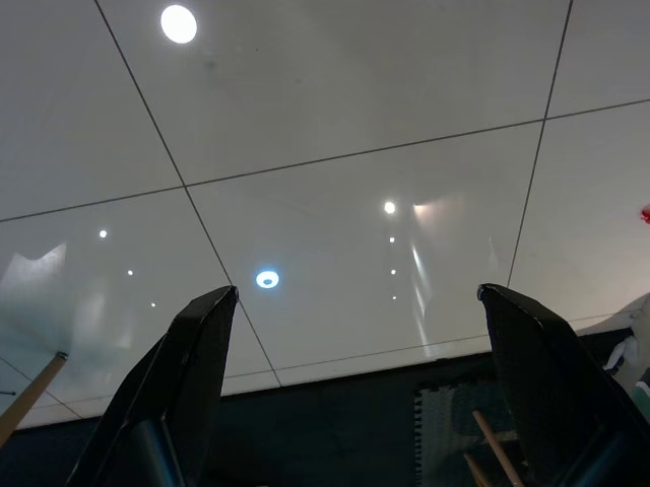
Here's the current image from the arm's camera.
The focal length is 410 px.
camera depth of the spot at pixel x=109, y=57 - 58.2 cm
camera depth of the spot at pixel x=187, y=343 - 8.0 cm
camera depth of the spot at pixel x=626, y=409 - 6.8 cm
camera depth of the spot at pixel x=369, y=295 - 93.4 cm
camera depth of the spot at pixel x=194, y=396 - 8.0 cm
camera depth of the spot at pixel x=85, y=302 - 89.7 cm
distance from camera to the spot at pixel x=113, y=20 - 55.5 cm
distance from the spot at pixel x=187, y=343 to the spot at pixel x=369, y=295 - 87.1 cm
